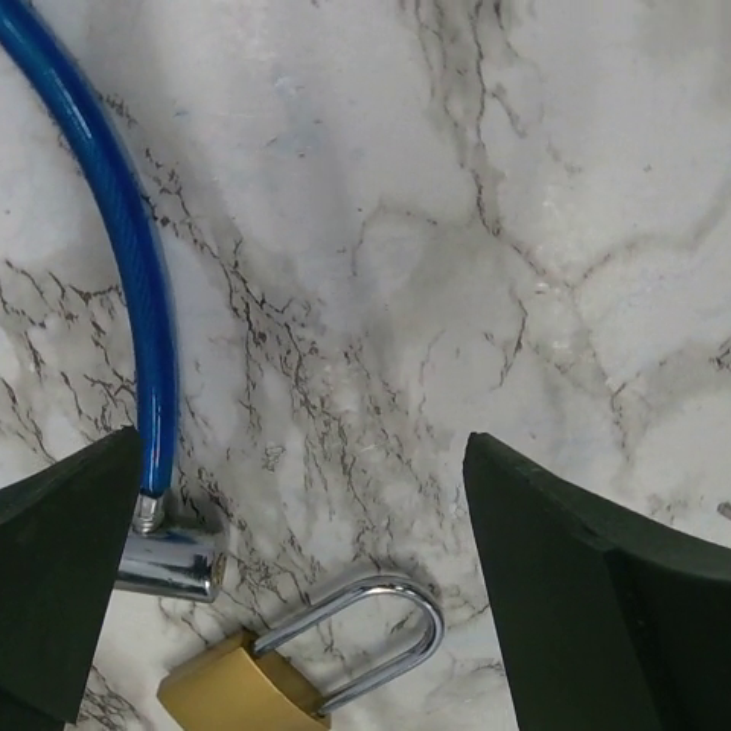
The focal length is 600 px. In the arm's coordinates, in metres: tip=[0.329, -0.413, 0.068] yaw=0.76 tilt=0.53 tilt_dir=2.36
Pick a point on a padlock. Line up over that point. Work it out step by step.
Padlock: at (239, 686)
Spot straight below the gripper: (310, 380)
Gap right in the picture ≈ -0.029 m
Gap up in the picture ≈ -0.122 m
Picture right, in the arm's axes = (cos(yaw), sin(yaw)) = (cos(0.76), sin(0.76)) = (0.725, 0.689)
Picture up, in the arm's axes = (-sin(yaw), cos(yaw)) = (-0.689, 0.725)
Move = gap right * picture right + gap up * picture up = -0.029 * (0.725, 0.689) + (-0.122) * (-0.689, 0.725) = (0.063, -0.108) m
Goal = tip + move = (0.329, -0.413) + (0.063, -0.108) = (0.392, -0.521) m
Length of the move = sqrt(0.063^2 + (-0.108)^2) = 0.125 m
Lined up before the move (within 0.02 m)? 0.125 >= 0.02, so no
